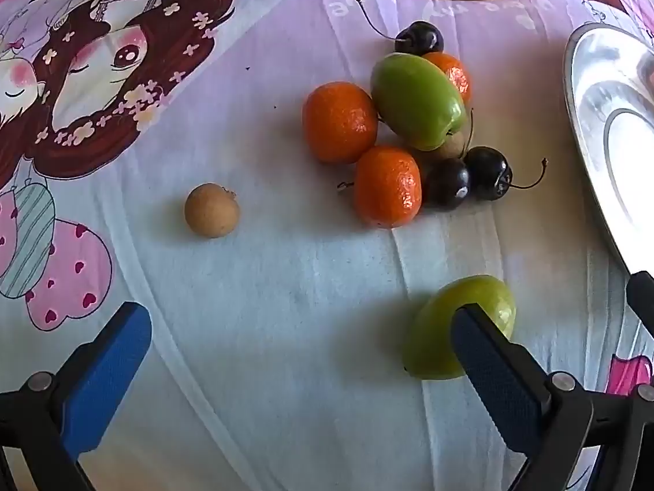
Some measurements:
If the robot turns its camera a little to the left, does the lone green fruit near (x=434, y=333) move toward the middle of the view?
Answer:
No
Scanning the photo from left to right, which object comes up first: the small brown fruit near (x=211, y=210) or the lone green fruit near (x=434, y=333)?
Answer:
The small brown fruit
